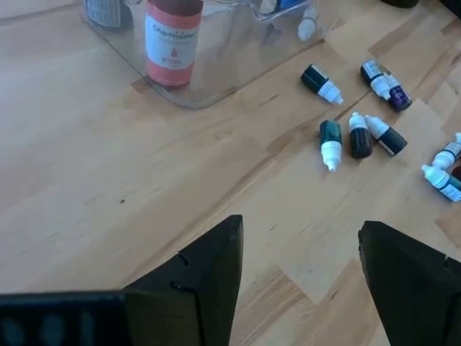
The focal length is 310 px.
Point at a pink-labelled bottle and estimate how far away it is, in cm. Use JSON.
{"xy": [170, 43], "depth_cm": 21.5}
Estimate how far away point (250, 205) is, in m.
0.231
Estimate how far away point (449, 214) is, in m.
0.299
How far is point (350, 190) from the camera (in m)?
0.270
